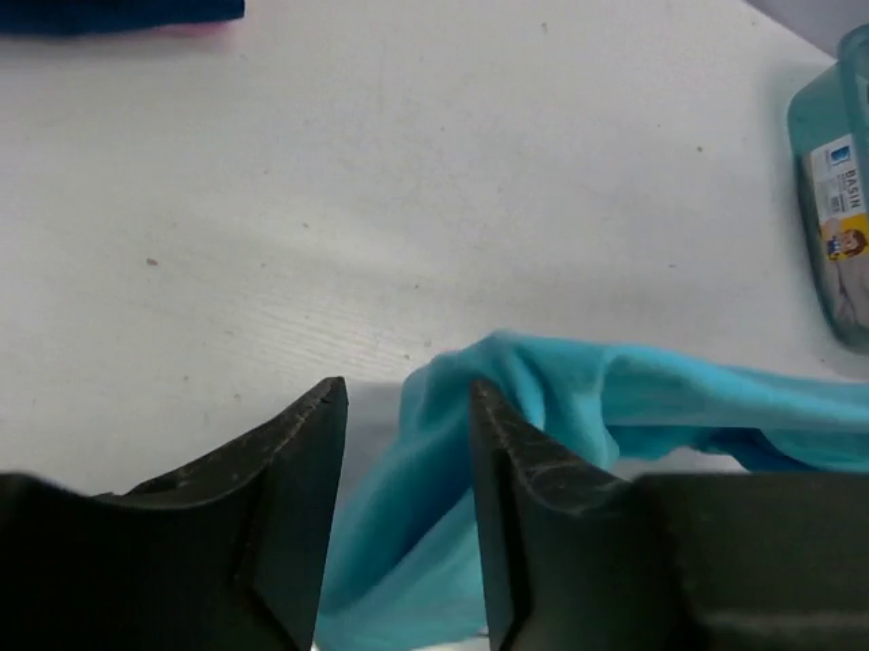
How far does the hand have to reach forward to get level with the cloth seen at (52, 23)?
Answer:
The forward offset of the cloth seen at (52, 23) from the gripper's fingertips along the approach axis is 11.7 in.
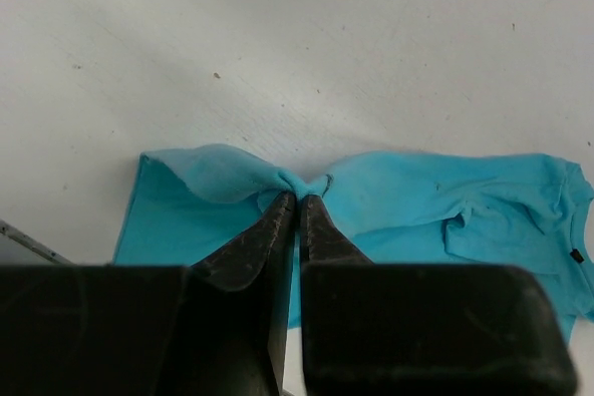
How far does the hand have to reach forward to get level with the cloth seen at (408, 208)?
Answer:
The forward offset of the cloth seen at (408, 208) from the gripper's fingertips along the approach axis is 5.7 in.
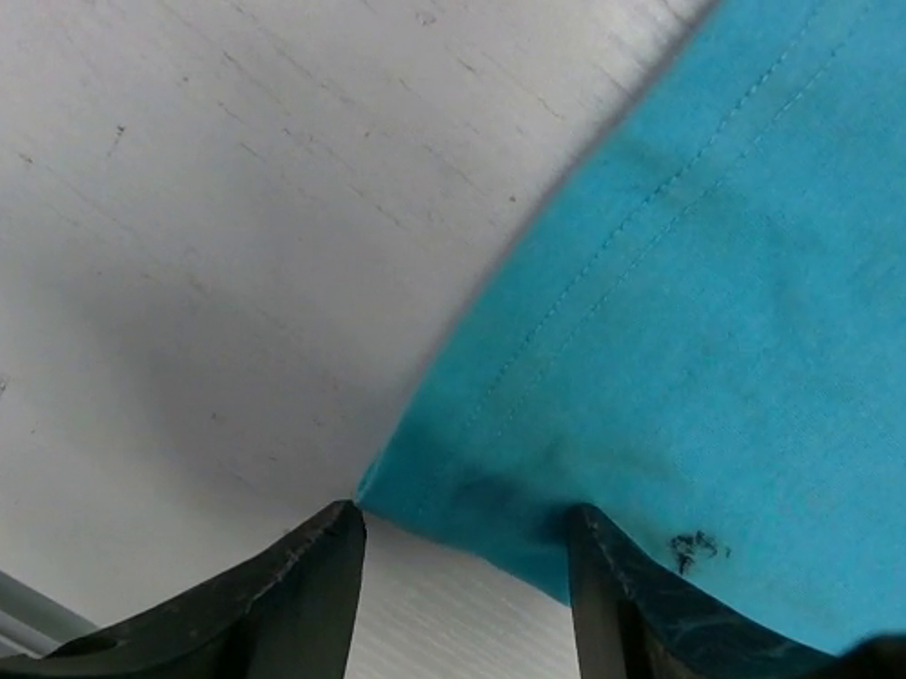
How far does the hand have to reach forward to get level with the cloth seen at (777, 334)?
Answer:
The forward offset of the cloth seen at (777, 334) from the gripper's fingertips along the approach axis is 0.7 in.
